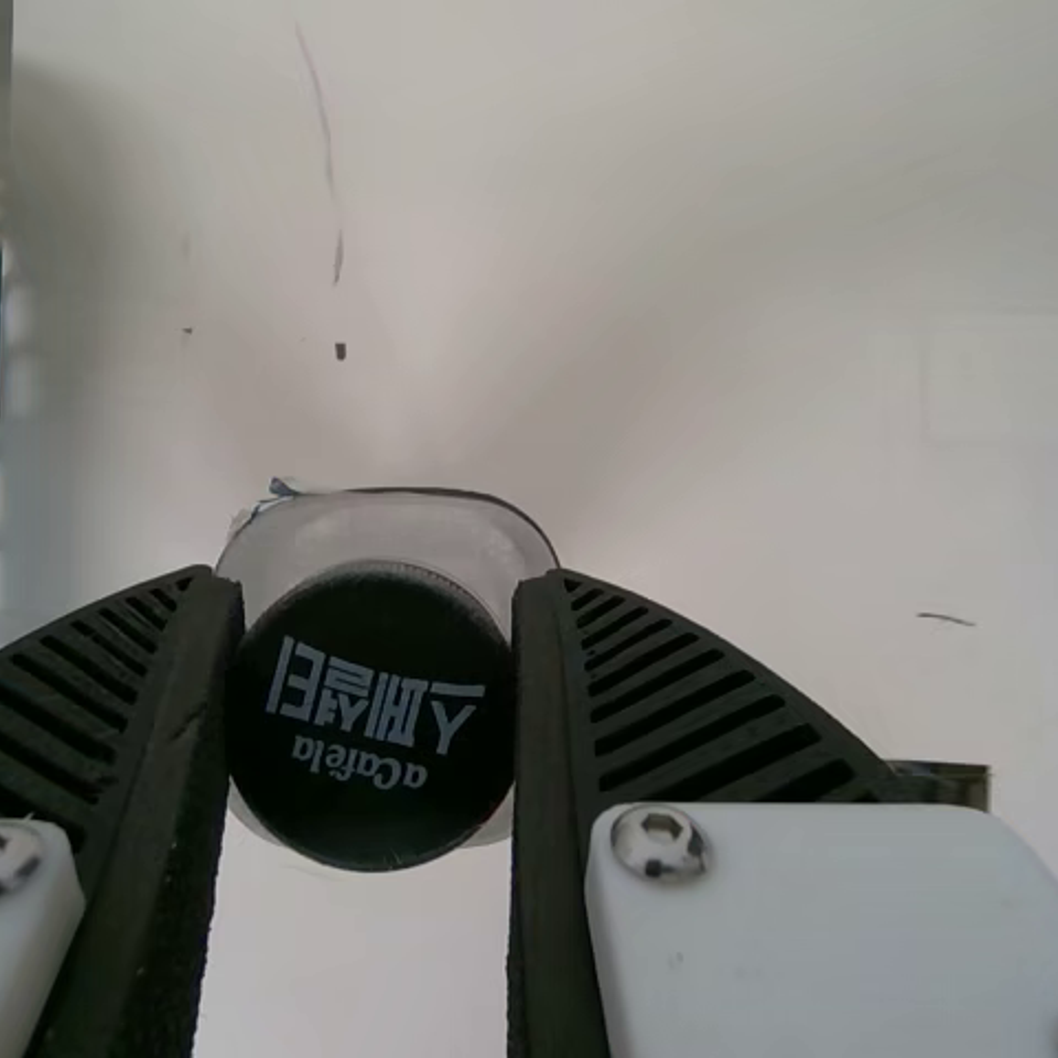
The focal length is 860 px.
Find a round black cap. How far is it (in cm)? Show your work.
Pixel: (371, 684)
Edge pixels: (369, 563), (369, 869)
Span in the image = 869 − 563 = 306 px
Physical span ≈ 3.9 cm
Distance = focal length × physical span ÷ span in the image = 860 × 3.9 ÷ 306 = 11.0 cm
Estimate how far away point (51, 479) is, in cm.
32.0
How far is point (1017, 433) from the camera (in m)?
0.337
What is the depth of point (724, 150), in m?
0.336
